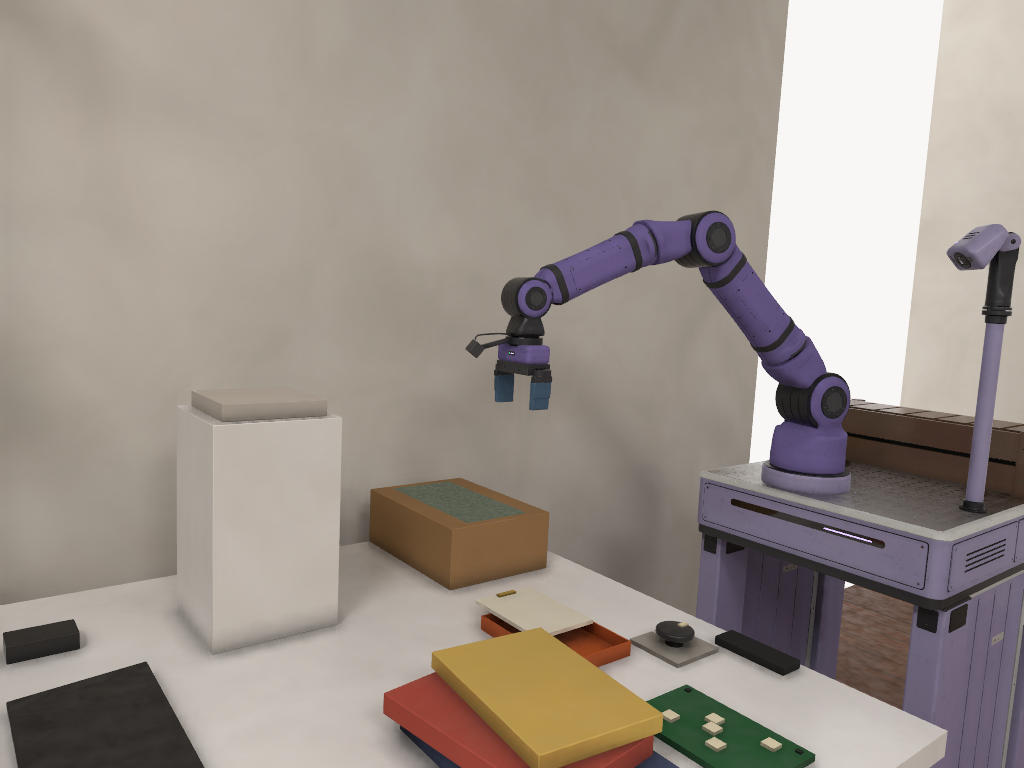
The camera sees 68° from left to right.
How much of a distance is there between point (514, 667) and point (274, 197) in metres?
1.164

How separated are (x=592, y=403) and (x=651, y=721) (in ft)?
4.853

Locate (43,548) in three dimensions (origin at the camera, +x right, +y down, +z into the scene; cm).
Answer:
(-92.8, 32.6, 149.7)

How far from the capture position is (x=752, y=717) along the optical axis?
3.686 feet

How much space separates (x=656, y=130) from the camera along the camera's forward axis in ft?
7.890

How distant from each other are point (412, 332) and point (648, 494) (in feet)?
3.594

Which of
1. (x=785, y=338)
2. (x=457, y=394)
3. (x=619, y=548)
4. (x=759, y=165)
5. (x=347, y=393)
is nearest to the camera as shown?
(x=785, y=338)

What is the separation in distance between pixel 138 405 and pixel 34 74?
2.131 ft

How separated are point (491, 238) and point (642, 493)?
3.442 ft

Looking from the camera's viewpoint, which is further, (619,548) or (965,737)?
(619,548)

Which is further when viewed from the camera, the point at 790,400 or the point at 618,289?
the point at 618,289

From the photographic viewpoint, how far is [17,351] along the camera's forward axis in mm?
1431

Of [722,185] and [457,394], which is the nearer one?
[457,394]

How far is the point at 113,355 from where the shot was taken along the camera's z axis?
1.532 meters

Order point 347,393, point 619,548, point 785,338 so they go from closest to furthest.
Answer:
1. point 785,338
2. point 347,393
3. point 619,548

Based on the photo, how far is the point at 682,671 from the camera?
4.116 ft

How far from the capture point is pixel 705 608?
186.6 centimetres

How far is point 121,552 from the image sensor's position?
158.5 cm

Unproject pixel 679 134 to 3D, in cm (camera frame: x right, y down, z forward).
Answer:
(54.8, -81.6, 247.2)

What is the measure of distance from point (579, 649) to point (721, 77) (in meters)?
2.045

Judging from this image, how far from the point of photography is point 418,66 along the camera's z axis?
6.135ft

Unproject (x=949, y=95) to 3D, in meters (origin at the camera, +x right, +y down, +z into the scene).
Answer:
(2.193, -1.446, 3.786)

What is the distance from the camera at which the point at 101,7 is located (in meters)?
1.448
